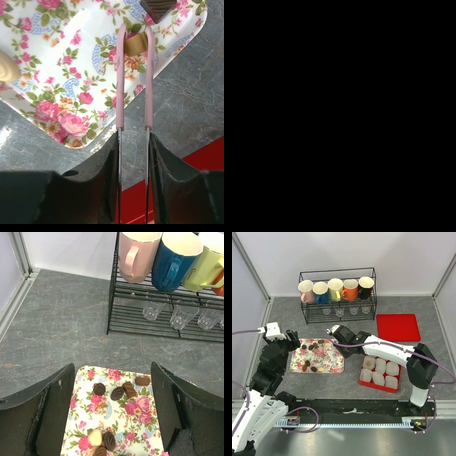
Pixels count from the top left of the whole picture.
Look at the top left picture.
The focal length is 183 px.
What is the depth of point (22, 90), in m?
0.201
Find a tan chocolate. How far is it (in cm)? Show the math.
Pixel: (134, 42)
Edges: (124, 50), (147, 40)
Apparent size = √((147 - 124)² + (50 - 40)²) = 25 px
Physical size ≈ 2.1 cm
Distance from the camera = focal length × physical size / apparent size = 183 × 2.1 / 25 = 15.4 cm
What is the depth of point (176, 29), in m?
0.188
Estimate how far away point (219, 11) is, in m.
0.187
